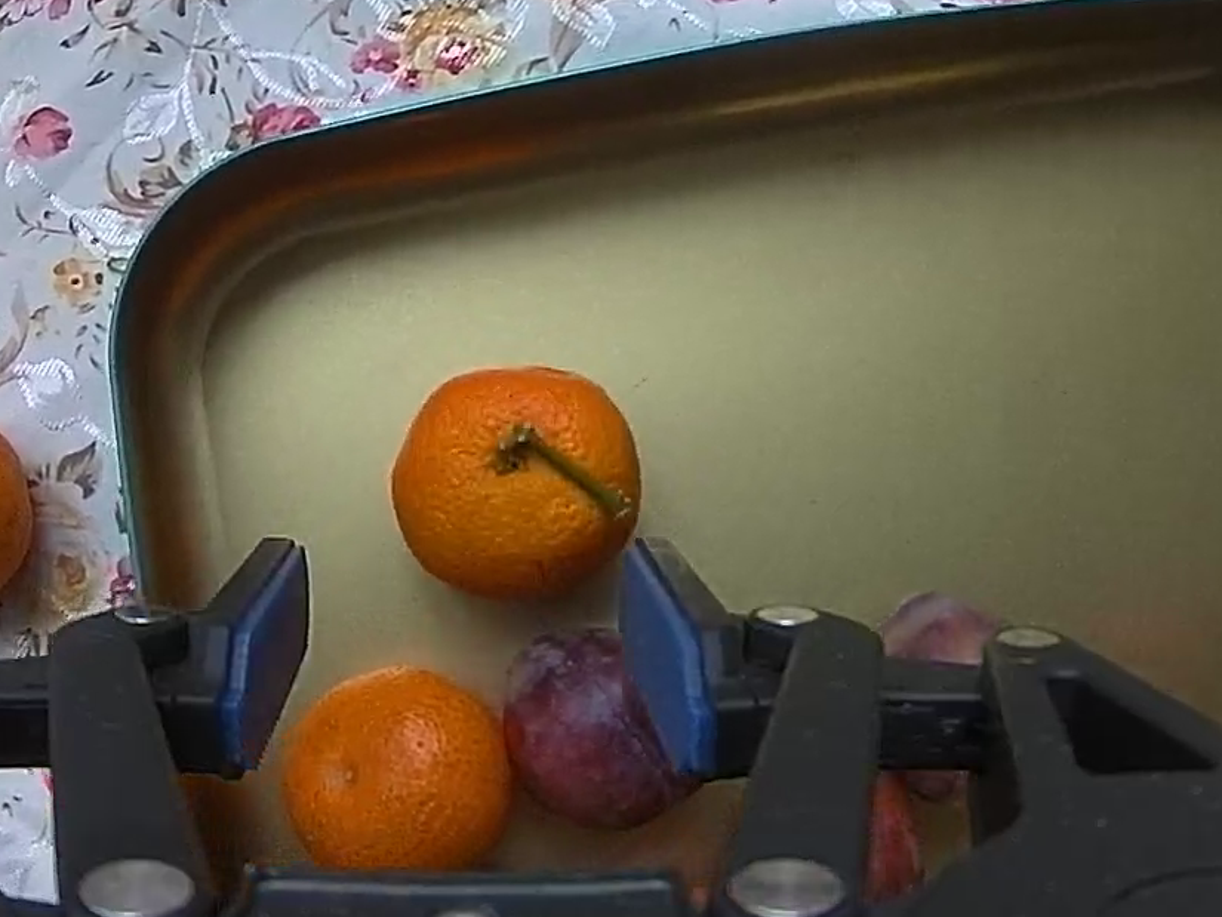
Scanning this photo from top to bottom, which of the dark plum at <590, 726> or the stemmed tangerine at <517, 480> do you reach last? the dark plum
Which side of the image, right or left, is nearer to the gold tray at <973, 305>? right
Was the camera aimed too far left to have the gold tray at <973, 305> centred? yes
